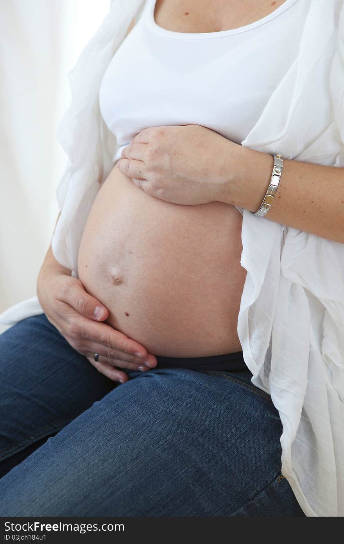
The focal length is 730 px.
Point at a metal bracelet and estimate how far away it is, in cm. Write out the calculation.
Location: (271, 186)
Edge pixels: (261, 216), (281, 155)
Apparent size = sqrt((281 - 261)^2 + (216 - 155)^2) = 64 px
Real size ≈ 6.3 cm
Distance from the camera = focal length * real size / apparent size = 730 * 6.3 / 64 = 71.9 cm
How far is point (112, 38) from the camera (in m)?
0.903
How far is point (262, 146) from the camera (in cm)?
73.1
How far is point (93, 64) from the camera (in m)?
0.897
